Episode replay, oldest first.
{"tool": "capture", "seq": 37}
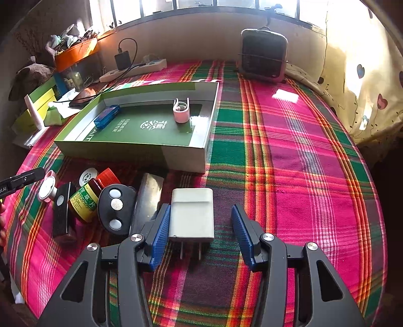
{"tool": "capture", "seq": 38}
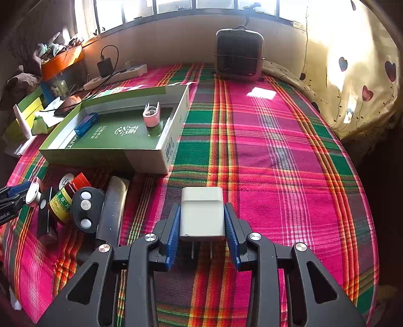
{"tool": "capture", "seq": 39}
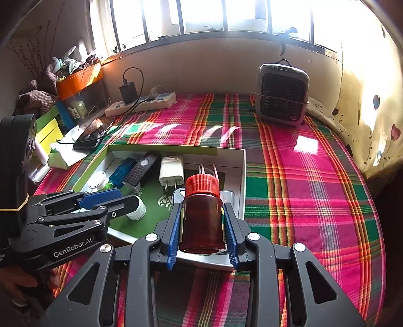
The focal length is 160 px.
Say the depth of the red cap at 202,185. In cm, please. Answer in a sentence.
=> The red cap at 202,185 sits about 11.3 cm away.
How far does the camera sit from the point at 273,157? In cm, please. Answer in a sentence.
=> It's roughly 23.7 cm from the lens.
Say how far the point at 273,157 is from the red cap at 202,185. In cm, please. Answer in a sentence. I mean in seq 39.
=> I get 17.5 cm.
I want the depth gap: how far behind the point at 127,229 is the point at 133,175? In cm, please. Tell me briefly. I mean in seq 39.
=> Something like 3.2 cm.
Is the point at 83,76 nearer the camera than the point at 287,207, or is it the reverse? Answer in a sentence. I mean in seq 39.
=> The point at 287,207 is the nearer one.
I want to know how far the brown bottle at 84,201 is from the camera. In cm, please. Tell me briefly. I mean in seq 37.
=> Around 10.6 cm.
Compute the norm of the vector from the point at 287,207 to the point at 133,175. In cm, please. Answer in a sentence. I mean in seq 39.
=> That's roughly 21.0 cm.
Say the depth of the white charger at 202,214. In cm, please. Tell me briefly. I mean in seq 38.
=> Close to 10.9 cm.
